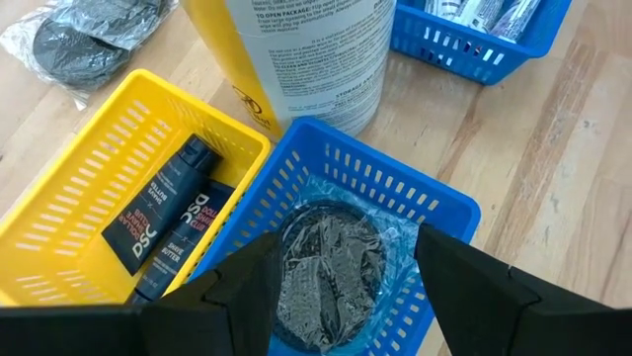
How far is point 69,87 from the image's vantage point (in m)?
0.271

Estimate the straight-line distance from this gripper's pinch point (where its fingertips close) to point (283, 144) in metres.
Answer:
0.090

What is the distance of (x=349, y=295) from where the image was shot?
0.193m

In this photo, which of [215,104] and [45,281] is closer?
[45,281]

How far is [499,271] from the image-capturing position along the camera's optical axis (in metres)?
0.072

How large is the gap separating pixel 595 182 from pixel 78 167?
342 mm

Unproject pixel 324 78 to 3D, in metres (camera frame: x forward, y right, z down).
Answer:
(0.156, 0.003, -0.050)

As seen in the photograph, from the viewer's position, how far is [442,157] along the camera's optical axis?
0.231m

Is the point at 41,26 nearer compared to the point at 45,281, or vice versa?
the point at 45,281

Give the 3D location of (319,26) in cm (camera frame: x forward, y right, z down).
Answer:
(12.3, 0.0, -6.0)

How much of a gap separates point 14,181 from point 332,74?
279 mm

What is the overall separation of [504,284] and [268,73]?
12.5 centimetres

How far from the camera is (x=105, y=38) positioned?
0.265 metres

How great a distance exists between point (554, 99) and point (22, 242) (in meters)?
0.372

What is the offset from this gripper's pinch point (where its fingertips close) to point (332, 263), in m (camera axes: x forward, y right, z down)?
(0.088, -0.002, 0.031)

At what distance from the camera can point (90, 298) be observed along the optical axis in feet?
0.679

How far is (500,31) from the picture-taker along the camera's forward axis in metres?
0.233

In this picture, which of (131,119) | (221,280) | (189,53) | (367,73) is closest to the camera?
(221,280)

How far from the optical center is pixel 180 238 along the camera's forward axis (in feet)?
0.690

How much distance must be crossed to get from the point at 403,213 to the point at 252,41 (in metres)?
0.137

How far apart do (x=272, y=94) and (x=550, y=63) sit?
0.221 meters

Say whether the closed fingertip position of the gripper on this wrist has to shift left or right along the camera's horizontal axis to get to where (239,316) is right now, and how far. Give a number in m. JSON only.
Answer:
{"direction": "left", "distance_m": 0.026}

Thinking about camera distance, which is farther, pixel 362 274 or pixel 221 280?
pixel 362 274

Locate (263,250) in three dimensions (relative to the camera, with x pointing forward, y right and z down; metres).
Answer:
(0.085, -0.015, 0.018)

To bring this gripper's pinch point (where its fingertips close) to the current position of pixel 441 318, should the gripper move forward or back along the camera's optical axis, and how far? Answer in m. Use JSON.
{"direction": "back", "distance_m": 0.021}

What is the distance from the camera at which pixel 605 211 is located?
209 millimetres

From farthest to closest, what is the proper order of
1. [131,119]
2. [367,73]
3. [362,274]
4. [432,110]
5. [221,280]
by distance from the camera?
[432,110] → [131,119] → [362,274] → [367,73] → [221,280]
